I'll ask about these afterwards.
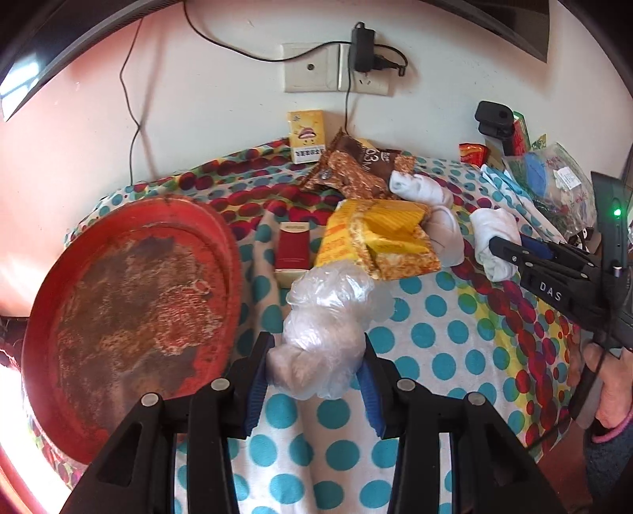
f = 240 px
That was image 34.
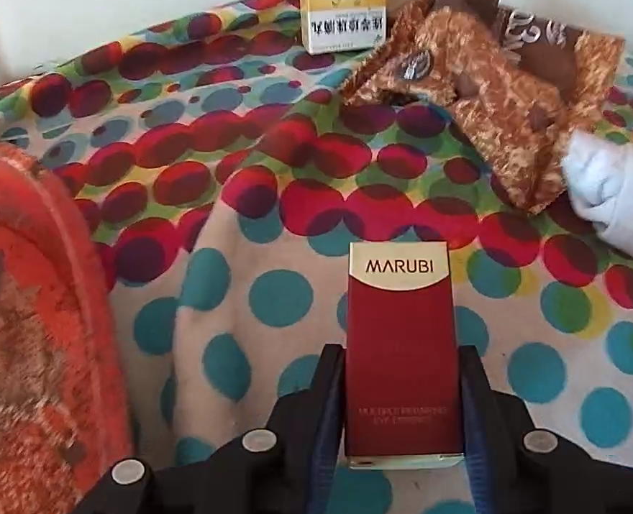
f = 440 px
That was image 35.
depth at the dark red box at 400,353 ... 10 centimetres
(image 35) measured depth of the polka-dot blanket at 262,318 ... 16 centimetres
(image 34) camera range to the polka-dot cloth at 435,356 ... 16 centimetres
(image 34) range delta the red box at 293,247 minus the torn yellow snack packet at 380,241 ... 4 centimetres
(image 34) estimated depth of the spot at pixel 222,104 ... 28 centimetres
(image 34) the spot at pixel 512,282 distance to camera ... 19 centimetres
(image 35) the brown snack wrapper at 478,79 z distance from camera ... 17 centimetres
